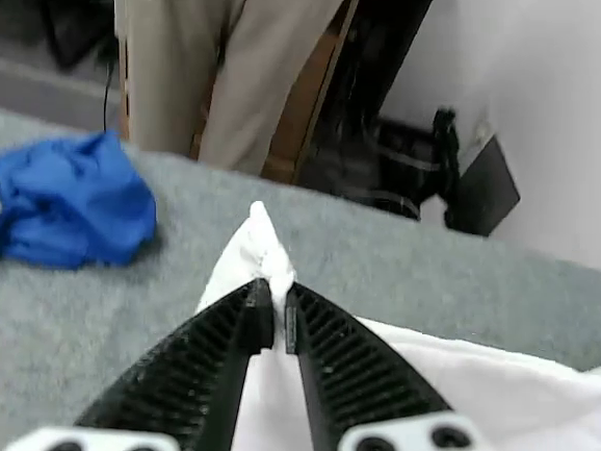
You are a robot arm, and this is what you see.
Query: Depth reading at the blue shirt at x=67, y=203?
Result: 43.8cm.
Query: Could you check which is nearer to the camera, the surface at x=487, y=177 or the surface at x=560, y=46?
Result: The surface at x=560, y=46.
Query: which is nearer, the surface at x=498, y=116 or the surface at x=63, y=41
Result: The surface at x=498, y=116.
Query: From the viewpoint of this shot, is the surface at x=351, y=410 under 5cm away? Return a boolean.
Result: False
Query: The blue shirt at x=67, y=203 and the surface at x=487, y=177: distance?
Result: 96.9cm.
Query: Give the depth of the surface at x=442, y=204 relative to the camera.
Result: 132.4cm.
